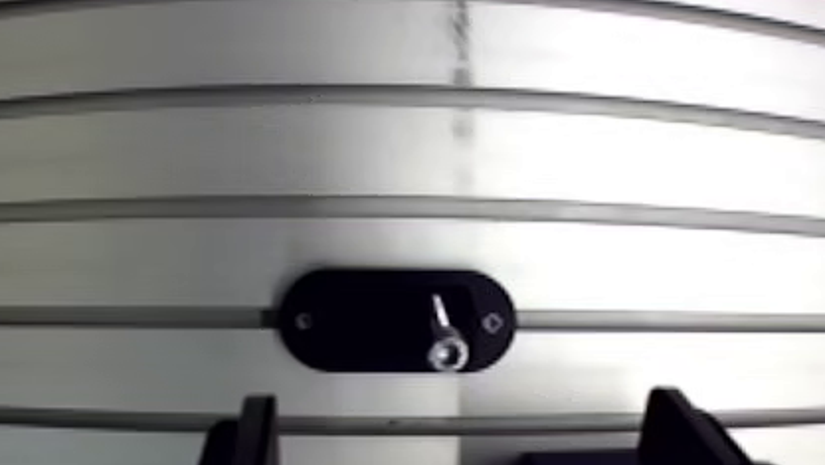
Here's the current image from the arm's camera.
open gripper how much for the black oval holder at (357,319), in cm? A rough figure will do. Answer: 4 cm
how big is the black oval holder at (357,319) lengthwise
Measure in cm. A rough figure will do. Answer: 11 cm
